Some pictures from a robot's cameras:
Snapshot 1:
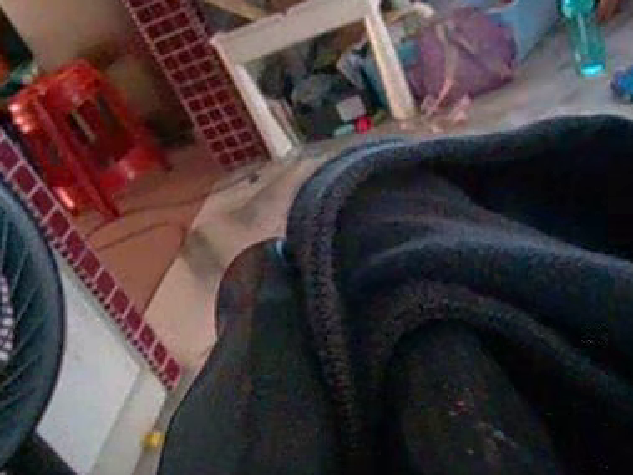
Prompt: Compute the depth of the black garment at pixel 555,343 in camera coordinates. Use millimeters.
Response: About 71 mm from the camera.

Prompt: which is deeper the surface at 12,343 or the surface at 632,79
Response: The surface at 632,79 sits farther back.

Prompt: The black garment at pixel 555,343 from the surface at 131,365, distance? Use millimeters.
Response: Best guess: 1283 mm.

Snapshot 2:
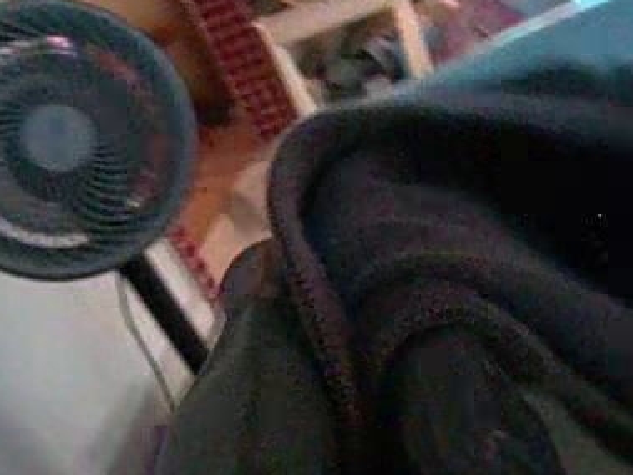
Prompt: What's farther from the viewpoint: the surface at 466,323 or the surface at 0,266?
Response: The surface at 0,266, it's more distant.

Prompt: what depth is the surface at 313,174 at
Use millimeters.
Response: Close to 87 mm.

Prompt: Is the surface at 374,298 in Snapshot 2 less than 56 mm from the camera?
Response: No.

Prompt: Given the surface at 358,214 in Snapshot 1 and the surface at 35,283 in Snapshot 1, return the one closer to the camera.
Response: The surface at 358,214 in Snapshot 1 is closer.

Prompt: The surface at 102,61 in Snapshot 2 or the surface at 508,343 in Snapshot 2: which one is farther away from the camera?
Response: The surface at 102,61 in Snapshot 2, I'd say.

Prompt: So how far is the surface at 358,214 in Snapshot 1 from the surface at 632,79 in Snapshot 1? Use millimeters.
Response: 1557 mm

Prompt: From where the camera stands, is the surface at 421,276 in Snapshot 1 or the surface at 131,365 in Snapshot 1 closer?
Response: The surface at 421,276 in Snapshot 1 is the nearer one.

